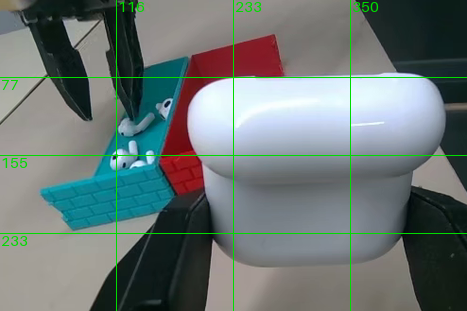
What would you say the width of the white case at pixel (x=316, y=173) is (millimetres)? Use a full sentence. A grasp on the white case at pixel (x=316, y=173) requires a jaw opening of about 47 millimeters.
